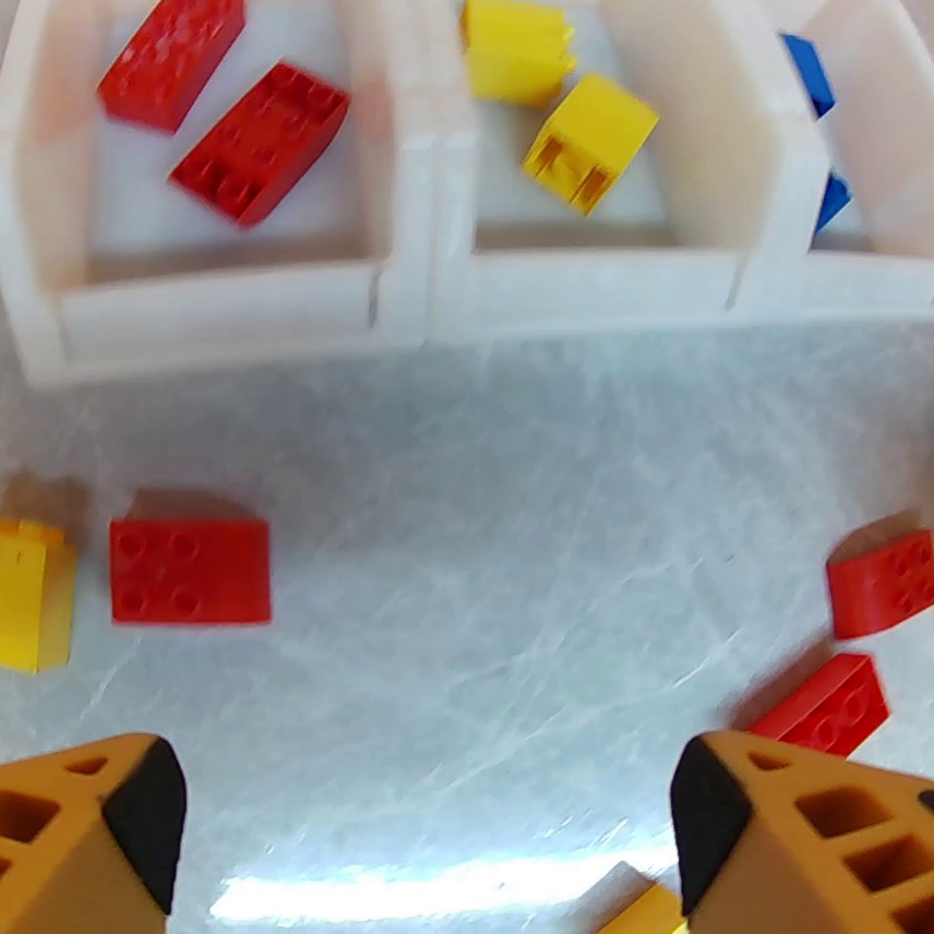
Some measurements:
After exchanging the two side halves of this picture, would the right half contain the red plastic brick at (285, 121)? yes
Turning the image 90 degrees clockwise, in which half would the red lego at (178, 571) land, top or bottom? top
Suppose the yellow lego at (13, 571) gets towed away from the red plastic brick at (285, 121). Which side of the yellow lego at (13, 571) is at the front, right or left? left
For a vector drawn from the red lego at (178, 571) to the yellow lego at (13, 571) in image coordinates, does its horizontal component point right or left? left
